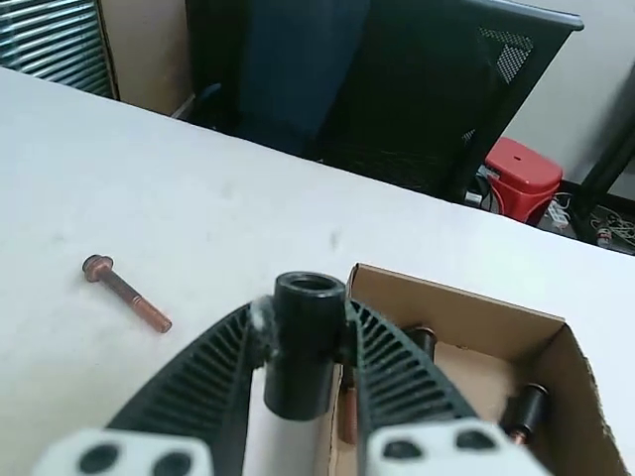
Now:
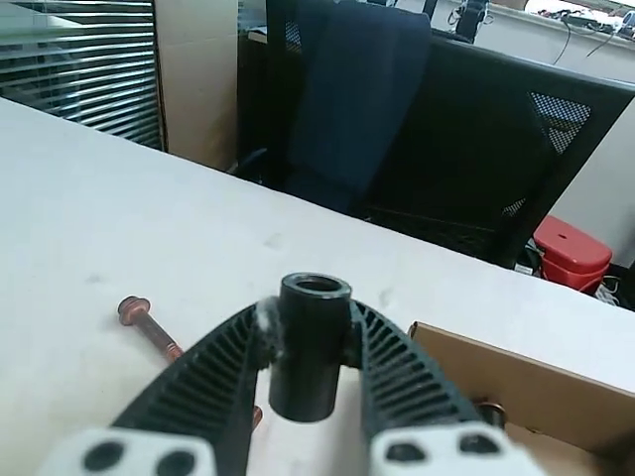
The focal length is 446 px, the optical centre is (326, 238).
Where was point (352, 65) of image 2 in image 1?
[297, 3]
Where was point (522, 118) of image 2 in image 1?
[469, 52]
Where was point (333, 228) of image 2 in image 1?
[287, 174]
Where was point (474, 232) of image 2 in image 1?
[428, 165]
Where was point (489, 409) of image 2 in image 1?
[422, 333]
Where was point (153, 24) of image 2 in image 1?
out of view
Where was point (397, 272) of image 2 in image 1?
[348, 213]
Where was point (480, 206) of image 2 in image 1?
[433, 140]
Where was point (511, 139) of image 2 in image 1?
[459, 73]
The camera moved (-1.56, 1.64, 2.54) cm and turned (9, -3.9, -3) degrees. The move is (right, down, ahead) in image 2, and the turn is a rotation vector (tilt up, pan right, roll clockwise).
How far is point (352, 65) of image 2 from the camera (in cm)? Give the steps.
In image 1: (297, 3)
Lens distortion: small
Without the rotation = (297, 3) rotated by (-9, 3.9, 3) degrees = (338, 86)
Disparity in y = 86 - 65 = 21 px
Pixels from centre = 86 - 238 = -152 px
Depth = (focal length * move down - pixels from centre * move ahead) / disparity = (446 * 1.64 - (-152) * 2.54) / 21 = (731.44 - (-386.08)) / 21 = 1117.52 / 21 = 53.2 cm
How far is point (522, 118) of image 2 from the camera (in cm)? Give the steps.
In image 1: (469, 52)
Lens distortion: small
Without the rotation = (469, 52) rotated by (-9, 3.9, 3) degrees = (503, 134)
Disparity in x = 503 - 522 = -19 px
Pixels from centre = 503 - 326 = 177 px
Depth = (focal length * move right - pixels from centre * move ahead) / disparity = (446 * (-1.56) - 177 * 2.54) / (-19) = (-695.76 - 449.58) / (-19) = -1145.34 / (-19) = 60.3 cm
